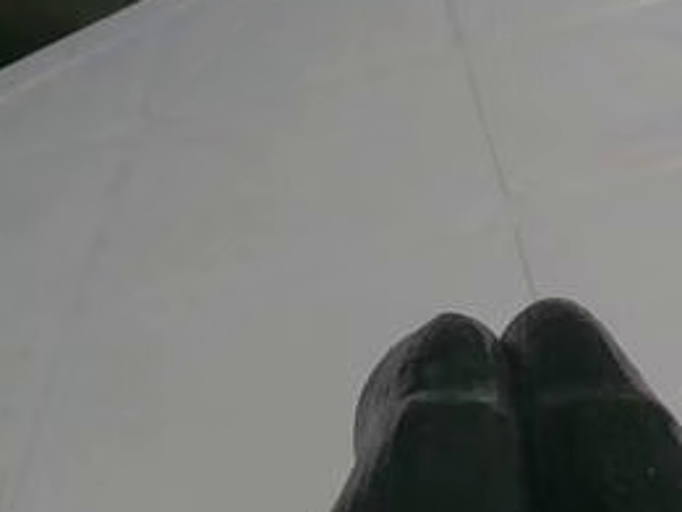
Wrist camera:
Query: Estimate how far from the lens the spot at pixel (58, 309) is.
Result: about 27.6 cm
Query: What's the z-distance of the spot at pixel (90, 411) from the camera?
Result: about 23.8 cm
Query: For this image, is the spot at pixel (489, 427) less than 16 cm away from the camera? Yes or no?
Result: yes
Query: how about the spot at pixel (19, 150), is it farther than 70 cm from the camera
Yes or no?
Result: no
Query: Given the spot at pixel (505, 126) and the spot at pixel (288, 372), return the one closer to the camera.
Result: the spot at pixel (288, 372)
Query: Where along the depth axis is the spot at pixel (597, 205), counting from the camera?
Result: about 26.9 cm
